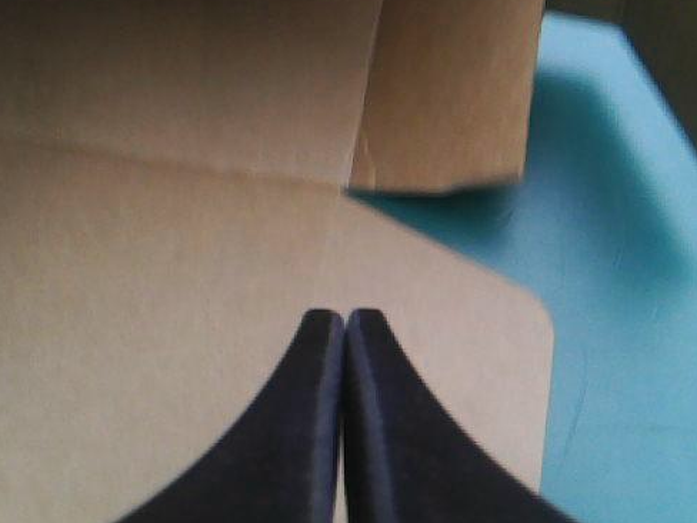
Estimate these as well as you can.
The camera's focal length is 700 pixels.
the cover near (452, 336) left-right relation to gripper	right
measured depth of the cover near (452, 336) (cm)	27.6
